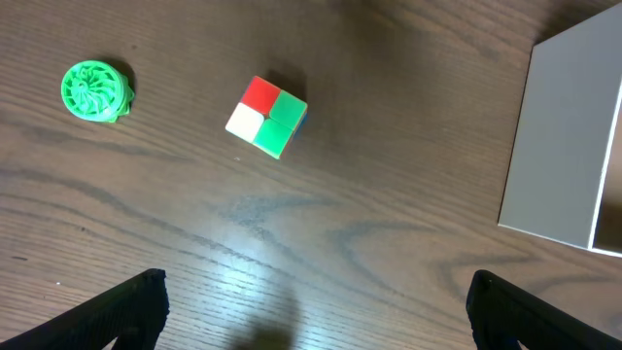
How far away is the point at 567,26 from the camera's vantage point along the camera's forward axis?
12.63 inches

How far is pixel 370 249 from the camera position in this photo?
12.28 inches

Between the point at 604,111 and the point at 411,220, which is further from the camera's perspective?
the point at 411,220

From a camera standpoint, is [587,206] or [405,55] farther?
[405,55]

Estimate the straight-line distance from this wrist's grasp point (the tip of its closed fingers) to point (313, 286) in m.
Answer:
0.226

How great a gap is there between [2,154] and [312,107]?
0.287 meters

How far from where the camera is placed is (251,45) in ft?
0.980

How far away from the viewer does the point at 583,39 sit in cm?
25.8

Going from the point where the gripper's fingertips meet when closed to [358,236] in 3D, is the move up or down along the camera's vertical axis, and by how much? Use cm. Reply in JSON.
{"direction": "down", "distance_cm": 2.6}

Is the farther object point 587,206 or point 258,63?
point 258,63

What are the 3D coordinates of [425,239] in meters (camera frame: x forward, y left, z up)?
(0.316, -0.111, -0.064)

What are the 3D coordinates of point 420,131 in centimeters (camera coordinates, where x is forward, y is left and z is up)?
(31.3, -10.5, 4.3)

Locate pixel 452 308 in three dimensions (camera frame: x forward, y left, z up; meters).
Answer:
(0.320, -0.141, -0.136)

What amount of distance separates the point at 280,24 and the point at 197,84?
3.80 inches

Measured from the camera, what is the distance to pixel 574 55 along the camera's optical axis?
0.866 ft

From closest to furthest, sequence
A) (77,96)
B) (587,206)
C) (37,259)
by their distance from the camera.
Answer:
(587,206) < (77,96) < (37,259)

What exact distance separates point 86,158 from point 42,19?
13.2 cm

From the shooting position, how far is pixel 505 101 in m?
0.318

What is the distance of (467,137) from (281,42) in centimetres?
20.7

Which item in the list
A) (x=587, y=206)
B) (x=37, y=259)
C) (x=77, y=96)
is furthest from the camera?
(x=37, y=259)

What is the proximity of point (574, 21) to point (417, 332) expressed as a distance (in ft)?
1.171

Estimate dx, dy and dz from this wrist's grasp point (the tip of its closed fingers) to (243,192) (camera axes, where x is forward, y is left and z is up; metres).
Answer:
(0.206, 0.067, 0.018)

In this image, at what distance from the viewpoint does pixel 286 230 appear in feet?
1.002

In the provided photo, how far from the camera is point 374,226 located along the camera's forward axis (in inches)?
12.27

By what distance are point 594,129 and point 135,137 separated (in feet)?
1.242

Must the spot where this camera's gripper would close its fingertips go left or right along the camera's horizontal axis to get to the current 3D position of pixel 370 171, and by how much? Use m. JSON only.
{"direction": "right", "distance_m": 0.056}

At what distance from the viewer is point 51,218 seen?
0.290 meters
